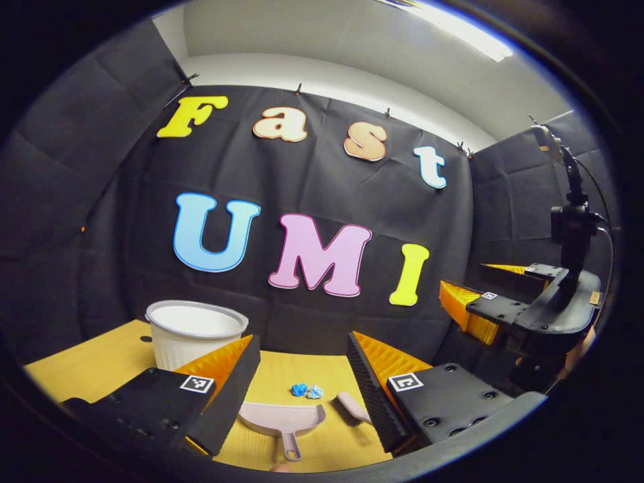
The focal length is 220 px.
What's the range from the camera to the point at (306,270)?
68.7 cm
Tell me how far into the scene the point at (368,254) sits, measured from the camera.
76.0 cm
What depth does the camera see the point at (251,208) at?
65.1 cm
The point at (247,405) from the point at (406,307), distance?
71.0 cm
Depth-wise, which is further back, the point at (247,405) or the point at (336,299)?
the point at (336,299)
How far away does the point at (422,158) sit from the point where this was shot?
87.1 cm
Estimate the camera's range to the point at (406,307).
80.5 cm
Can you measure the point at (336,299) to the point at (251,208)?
44.9 cm
